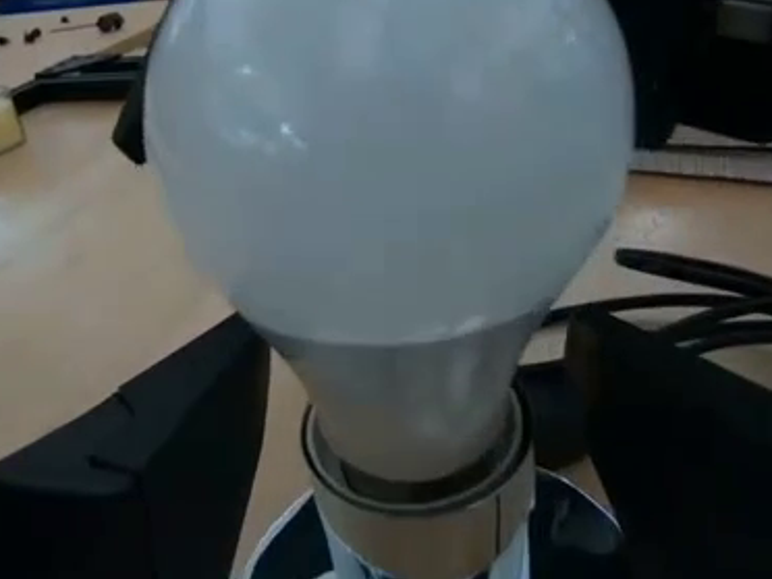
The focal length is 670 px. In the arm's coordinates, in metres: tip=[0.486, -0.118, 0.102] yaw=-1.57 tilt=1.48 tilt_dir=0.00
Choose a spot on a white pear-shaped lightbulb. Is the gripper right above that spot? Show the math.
White pear-shaped lightbulb: pixel (389, 111)
Going straight down, the gripper lands: below the image
Error right in the image ~ -0.004 m
Error up in the image ~ -0.030 m, after correcting for the viewing angle (in raw pixels, the point is above the landing spot)
Image right, in the arm's axes = (cos(yaw), sin(yaw)) = (cos(-1.57), sin(-1.57)) = (0.001, -1.000)
Image up, in the arm's axes = (-sin(yaw), cos(yaw)) = (1.000, 0.001)
Move = error right * image right + error up * image up = -0.004 * (0.001, -1.000) + (-0.030) * (1.000, 0.001) = (-0.030, 0.004) m
New position = tip + move = (0.486, -0.118) + (-0.030, 0.004) = (0.456, -0.114) m
Distance to move = sqrt((-0.030)**2 + 0.004**2) = 0.030 m
Lined up (within 0.02 m)? 0.030 >= 0.02, so no
